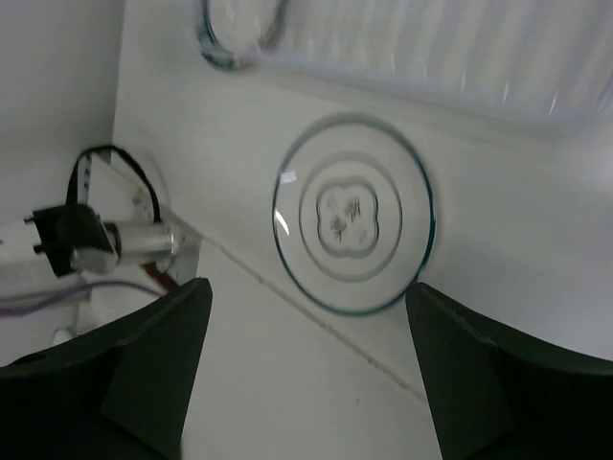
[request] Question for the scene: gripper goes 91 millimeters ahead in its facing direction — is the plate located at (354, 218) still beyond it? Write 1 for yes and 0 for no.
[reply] 1
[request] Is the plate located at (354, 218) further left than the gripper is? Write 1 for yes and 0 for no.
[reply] 0
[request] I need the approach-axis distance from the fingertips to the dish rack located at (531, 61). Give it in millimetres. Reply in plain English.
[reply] Estimated 168 millimeters.
